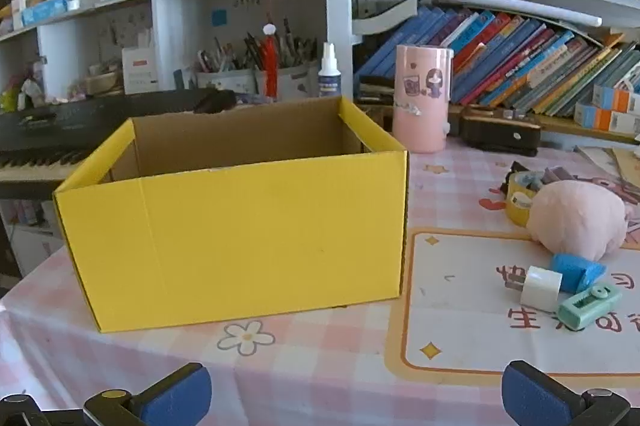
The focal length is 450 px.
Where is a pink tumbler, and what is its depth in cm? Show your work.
Location: (421, 99)
Opposite edges: (393, 98), (449, 101)
Span in the image = sqrt((449 - 393)^2 + (101 - 98)^2) = 56 px
Physical span ≈ 8.2 cm
Distance = focal length * physical span / span in the image = 450 * 8.2 / 56 = 65.9 cm
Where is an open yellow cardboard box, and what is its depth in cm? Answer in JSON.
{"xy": [236, 240], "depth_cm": 28.6}
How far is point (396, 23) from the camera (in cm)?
70.8
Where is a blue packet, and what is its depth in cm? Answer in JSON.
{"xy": [576, 271], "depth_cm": 33.4}
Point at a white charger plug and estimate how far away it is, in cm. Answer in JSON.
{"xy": [540, 288], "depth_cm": 31.9}
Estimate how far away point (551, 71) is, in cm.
73.3
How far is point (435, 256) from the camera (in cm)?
39.7
